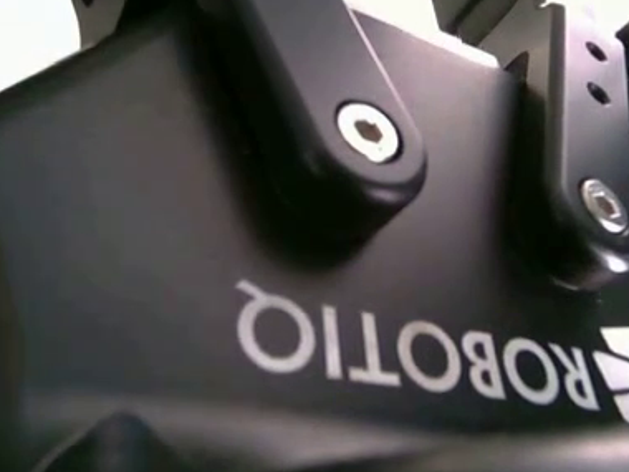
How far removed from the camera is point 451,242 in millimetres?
81

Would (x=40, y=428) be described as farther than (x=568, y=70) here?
No

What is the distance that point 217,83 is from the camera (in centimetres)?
7.7

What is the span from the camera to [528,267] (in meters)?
0.09

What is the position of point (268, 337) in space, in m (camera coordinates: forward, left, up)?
(0.065, 0.004, -0.010)

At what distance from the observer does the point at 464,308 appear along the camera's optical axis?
0.252 feet

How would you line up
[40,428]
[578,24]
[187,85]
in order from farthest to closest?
1. [578,24]
2. [187,85]
3. [40,428]

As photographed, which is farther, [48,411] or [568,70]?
[568,70]

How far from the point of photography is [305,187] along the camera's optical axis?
7.0 centimetres

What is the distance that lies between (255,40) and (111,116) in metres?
0.02

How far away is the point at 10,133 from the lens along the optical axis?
6.3cm

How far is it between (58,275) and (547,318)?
0.06 m

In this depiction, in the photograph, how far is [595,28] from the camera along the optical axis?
0.11 meters

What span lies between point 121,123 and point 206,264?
0.02 metres

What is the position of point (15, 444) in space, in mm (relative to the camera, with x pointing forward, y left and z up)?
(54, 23, -16)

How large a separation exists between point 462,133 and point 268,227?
36mm

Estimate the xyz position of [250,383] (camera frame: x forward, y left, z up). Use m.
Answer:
(0.062, 0.006, -0.013)

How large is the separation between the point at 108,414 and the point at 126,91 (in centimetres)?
3.4

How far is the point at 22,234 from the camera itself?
0.06 m

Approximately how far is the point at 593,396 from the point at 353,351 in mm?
32

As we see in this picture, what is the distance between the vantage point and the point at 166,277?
0.208 ft

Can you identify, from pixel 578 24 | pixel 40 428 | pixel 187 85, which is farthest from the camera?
pixel 578 24

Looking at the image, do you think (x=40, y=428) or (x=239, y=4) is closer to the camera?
(x=40, y=428)
